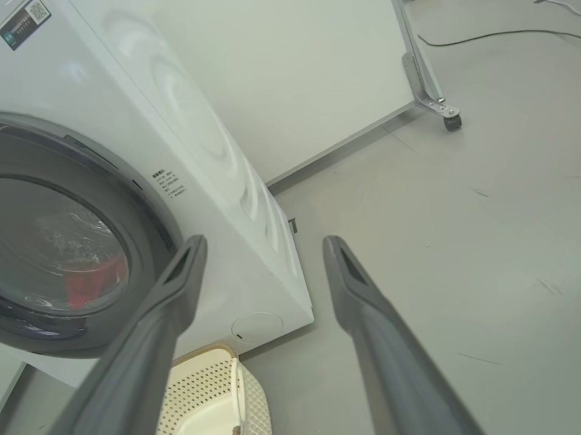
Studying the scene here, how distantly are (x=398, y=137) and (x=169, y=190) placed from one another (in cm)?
91.7

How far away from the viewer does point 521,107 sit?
3.018 feet

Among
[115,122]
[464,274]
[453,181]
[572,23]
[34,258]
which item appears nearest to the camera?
[115,122]

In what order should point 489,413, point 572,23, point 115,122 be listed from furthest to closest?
1. point 572,23
2. point 489,413
3. point 115,122

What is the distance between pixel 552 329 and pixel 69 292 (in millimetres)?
848

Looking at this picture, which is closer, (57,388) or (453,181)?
(453,181)

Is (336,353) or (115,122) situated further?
(336,353)

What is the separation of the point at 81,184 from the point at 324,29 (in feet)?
2.685

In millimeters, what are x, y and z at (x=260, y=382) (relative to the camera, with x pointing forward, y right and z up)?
(629, -65, -362)

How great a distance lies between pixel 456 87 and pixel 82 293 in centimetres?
135.1

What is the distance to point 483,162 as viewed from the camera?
83.2 cm

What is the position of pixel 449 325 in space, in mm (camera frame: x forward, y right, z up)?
(554, 283, -193)

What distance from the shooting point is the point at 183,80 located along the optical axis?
68.6cm

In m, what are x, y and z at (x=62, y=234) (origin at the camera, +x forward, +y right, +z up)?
(0.494, -0.414, -0.028)

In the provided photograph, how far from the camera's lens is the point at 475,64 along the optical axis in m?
1.238

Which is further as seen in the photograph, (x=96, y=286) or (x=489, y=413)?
(x=96, y=286)

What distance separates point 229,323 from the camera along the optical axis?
60.9cm

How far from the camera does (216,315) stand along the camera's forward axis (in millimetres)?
589

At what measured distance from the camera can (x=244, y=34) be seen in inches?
34.50

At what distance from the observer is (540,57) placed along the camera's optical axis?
105.7 centimetres

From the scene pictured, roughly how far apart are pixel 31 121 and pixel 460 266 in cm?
76.6

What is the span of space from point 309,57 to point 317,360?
0.848 metres

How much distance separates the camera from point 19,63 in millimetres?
322
